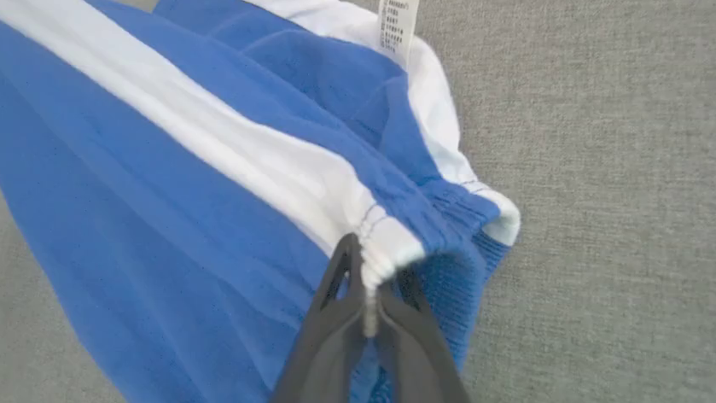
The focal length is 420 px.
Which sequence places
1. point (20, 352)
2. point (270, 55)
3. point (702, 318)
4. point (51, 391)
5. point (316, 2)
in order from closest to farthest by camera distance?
1. point (702, 318)
2. point (270, 55)
3. point (316, 2)
4. point (51, 391)
5. point (20, 352)

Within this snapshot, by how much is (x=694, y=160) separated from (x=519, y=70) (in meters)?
0.065

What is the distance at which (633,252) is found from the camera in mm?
126

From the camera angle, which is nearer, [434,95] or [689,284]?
[689,284]

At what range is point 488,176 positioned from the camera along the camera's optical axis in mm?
153

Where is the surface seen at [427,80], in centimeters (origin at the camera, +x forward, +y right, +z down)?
(15.2, 2.5, -4.3)

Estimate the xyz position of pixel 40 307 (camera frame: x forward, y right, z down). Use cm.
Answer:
(26.2, -20.2, 6.8)

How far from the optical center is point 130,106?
0.155 metres

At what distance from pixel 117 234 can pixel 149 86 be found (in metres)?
0.062

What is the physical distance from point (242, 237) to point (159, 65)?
7.5 cm

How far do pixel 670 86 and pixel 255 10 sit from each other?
7.51 inches

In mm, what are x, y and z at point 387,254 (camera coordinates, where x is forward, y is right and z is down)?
(88, 6, 11)

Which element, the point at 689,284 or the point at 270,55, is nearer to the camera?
the point at 689,284

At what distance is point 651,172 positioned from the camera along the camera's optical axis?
0.427 feet

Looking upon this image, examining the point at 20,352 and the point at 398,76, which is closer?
the point at 398,76

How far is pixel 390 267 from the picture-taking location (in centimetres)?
8.6

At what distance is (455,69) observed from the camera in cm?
17.3

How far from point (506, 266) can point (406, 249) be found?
67 mm

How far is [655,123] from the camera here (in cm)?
13.4

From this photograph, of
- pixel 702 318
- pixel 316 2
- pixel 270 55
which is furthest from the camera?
pixel 316 2

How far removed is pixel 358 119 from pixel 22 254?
276 millimetres

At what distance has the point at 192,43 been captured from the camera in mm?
164

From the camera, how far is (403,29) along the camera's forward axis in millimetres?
162
